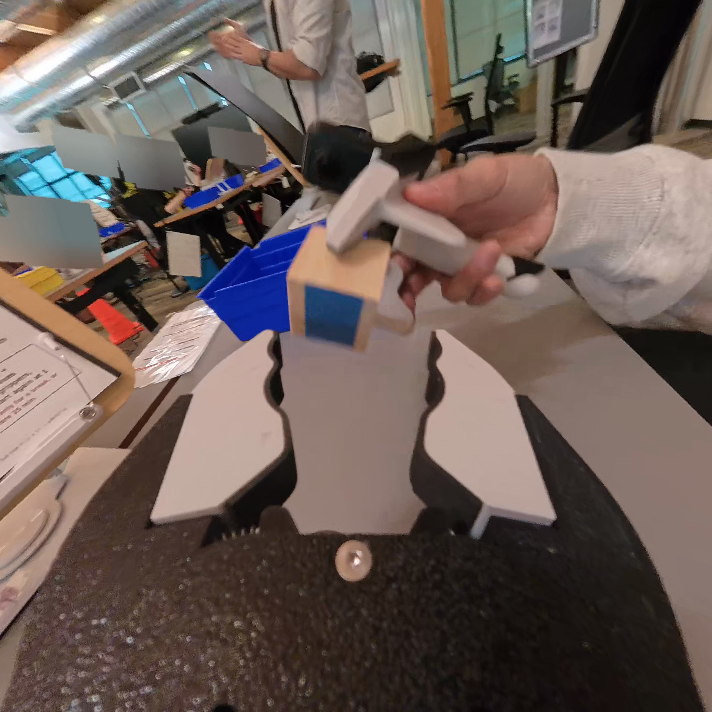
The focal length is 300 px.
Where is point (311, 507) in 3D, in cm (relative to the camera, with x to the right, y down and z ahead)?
(-3.8, 12.7, 25.1)

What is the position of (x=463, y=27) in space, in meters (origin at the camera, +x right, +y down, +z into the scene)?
(1.606, -4.890, 4.453)

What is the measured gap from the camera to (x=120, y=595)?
0.158 feet

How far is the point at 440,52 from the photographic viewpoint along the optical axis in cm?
289.2

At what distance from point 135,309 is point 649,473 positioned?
266.0 cm

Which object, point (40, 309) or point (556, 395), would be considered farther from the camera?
point (40, 309)

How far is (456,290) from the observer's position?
0.20 meters

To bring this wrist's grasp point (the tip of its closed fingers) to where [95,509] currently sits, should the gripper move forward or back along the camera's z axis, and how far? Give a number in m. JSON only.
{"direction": "back", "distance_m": 0.083}

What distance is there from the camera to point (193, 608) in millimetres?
44

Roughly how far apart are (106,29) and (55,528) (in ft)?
21.51

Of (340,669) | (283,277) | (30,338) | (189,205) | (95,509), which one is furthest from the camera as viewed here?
(189,205)

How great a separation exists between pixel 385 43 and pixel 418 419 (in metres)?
6.92

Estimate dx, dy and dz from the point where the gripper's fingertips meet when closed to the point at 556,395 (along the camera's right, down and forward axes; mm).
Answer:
(173, 45, 114)

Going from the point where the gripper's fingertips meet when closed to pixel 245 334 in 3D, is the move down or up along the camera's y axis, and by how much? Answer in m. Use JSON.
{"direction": "up", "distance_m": 0.025}

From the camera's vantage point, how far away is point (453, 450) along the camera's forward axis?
72mm

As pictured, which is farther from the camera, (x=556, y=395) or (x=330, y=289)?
(x=556, y=395)

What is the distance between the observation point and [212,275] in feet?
11.11

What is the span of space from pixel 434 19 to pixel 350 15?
7.707 ft

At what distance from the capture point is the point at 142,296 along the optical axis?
4.12 m

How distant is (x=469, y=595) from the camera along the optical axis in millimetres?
45

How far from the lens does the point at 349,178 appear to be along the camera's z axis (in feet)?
0.77

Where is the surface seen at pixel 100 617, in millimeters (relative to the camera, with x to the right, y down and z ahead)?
(-39, 40, 46)

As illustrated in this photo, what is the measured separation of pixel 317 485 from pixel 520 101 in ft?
21.86

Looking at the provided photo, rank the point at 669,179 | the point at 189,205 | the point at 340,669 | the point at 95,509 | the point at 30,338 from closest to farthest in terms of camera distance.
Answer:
the point at 340,669
the point at 95,509
the point at 669,179
the point at 30,338
the point at 189,205

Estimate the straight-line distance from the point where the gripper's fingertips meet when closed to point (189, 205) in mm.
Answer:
3565

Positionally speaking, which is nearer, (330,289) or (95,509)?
(95,509)

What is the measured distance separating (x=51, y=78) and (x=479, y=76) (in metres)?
6.37
